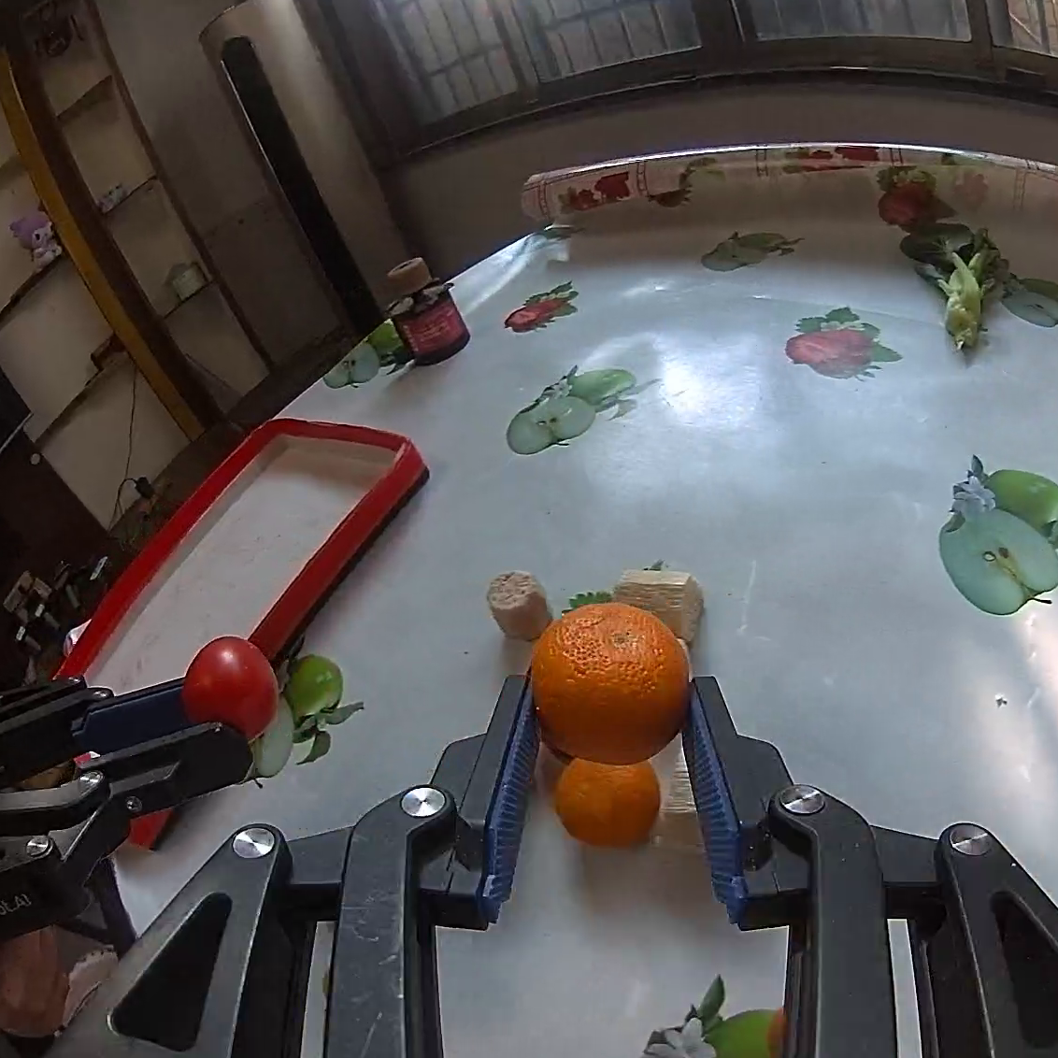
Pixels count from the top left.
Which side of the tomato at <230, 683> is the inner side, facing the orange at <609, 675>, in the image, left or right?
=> right
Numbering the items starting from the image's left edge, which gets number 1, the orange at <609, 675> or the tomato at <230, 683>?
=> the tomato
